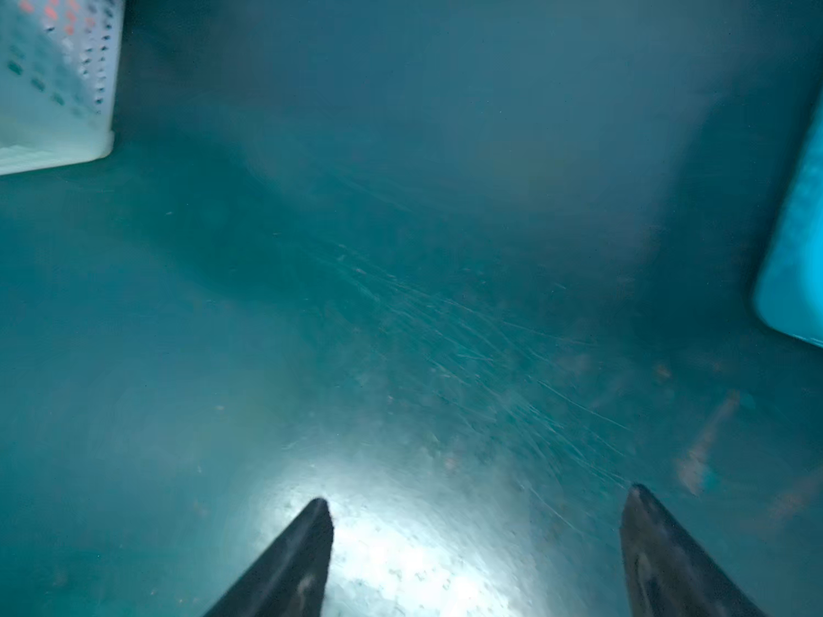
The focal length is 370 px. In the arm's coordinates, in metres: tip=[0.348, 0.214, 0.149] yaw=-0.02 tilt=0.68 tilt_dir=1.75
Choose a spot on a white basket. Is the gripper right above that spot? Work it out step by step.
White basket: at (22, 58)
Where the gripper would land: (491, 443)
Error right in the picture ≈ -0.285 m
Error up in the picture ≈ 0.222 m
Picture right, in the arm's axes = (cos(yaw), sin(yaw)) = (cos(-0.02), sin(-0.02)) = (1.000, -0.020)
Picture up, in the arm's axes = (-sin(yaw), cos(yaw)) = (0.020, 1.000)
Move = error right × picture right + error up × picture up = -0.285 × (1.000, -0.020) + 0.222 × (0.020, 1.000) = (-0.281, 0.228) m
Goal = tip + move = (0.348, 0.214) + (-0.281, 0.228) = (0.067, 0.442) m
Length of the move = √((-0.281)² + 0.228²) = 0.362 m
Lined up (within 0.02 m)? 0.362 ≥ 0.02, so no
